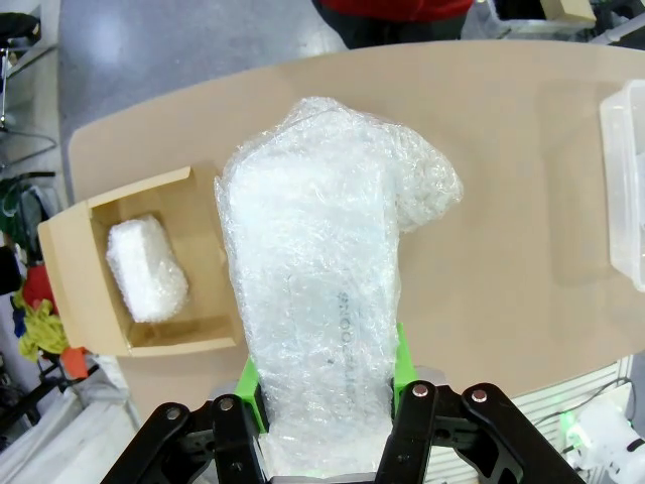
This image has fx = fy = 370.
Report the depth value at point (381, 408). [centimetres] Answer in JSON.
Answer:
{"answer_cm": 12.1}
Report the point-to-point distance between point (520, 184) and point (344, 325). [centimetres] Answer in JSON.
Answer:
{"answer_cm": 49.7}
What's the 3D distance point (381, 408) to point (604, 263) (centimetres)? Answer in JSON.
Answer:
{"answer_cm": 60.7}
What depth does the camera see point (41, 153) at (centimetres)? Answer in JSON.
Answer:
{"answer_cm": 142.7}
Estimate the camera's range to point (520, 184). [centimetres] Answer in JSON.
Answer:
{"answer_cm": 49.7}
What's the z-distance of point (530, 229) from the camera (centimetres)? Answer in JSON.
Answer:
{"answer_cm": 50.8}
